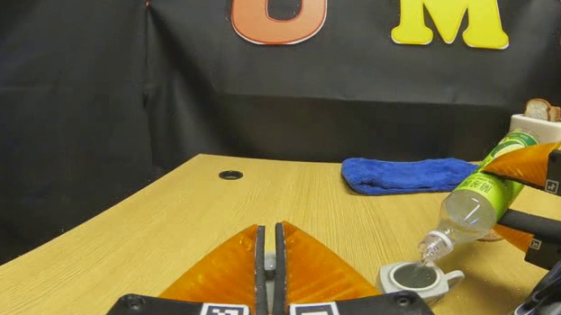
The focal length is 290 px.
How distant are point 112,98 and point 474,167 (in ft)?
2.988

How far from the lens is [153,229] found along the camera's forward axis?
0.360 metres

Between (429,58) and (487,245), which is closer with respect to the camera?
(487,245)

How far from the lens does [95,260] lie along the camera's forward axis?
25.9 cm

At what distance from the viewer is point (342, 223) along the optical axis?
16.26 inches

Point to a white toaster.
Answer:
(542, 123)

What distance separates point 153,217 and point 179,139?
18.80 inches

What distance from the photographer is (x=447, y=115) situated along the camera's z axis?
0.604 m

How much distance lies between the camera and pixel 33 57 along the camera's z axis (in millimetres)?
458

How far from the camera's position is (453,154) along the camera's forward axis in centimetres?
63.9

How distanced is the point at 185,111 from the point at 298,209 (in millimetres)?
516

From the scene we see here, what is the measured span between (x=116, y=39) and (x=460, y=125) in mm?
947

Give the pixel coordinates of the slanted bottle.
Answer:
(474, 206)

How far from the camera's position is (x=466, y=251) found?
29.9 centimetres

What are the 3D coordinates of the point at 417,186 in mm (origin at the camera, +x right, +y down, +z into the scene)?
(263, 74, 513)

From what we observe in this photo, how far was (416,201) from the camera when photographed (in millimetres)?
476

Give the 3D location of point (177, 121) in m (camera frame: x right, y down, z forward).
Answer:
(-0.305, -0.116, 0.808)

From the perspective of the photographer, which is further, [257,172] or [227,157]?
[227,157]

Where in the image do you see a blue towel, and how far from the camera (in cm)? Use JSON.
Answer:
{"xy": [408, 173], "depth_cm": 55.9}

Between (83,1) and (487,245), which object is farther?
(83,1)

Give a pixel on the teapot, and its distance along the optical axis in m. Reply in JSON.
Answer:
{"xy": [415, 278], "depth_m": 0.200}
